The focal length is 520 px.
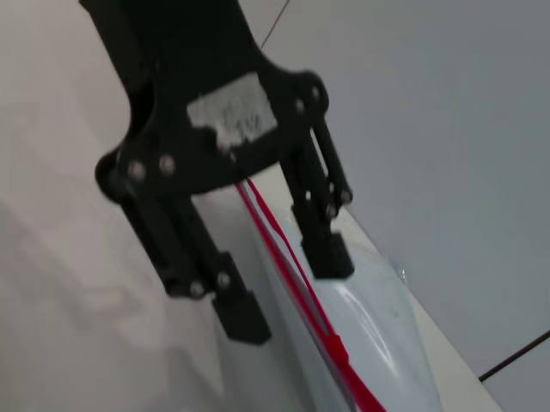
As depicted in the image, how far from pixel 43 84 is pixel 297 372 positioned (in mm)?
271

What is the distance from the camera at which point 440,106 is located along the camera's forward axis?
429mm

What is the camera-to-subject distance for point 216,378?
0.290 meters

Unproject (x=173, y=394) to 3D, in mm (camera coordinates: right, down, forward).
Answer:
(-55, 97, 270)

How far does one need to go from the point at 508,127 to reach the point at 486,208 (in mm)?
63

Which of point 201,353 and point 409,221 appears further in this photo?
point 409,221

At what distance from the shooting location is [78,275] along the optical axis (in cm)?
28.8

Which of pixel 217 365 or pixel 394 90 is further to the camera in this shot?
pixel 394 90

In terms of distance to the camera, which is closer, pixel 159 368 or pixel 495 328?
pixel 159 368

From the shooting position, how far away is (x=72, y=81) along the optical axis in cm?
40.1

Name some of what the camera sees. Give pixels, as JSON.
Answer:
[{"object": "zipper", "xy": [296, 278]}]

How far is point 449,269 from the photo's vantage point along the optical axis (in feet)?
1.423

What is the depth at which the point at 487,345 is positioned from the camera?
0.415m

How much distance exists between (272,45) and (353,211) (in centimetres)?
20.0

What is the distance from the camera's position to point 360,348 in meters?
0.371

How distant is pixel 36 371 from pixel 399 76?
1.167ft

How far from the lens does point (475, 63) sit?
0.408 meters

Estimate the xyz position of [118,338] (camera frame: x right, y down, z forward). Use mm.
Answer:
(-85, 69, 275)
